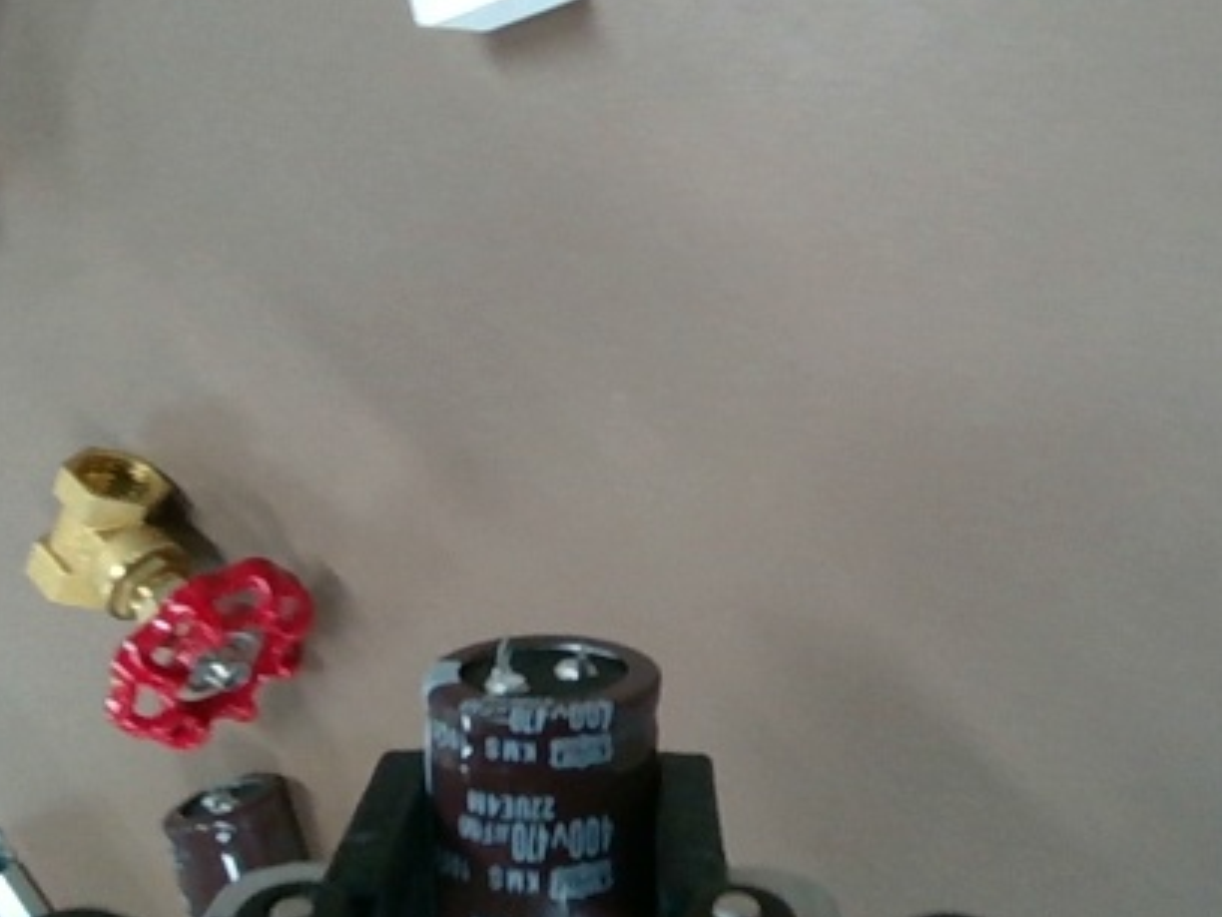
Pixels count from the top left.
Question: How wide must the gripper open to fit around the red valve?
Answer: 49mm or so.

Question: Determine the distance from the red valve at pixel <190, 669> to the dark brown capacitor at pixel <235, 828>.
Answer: I'd say 57mm.

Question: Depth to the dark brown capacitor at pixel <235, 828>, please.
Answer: I'd say 293mm.

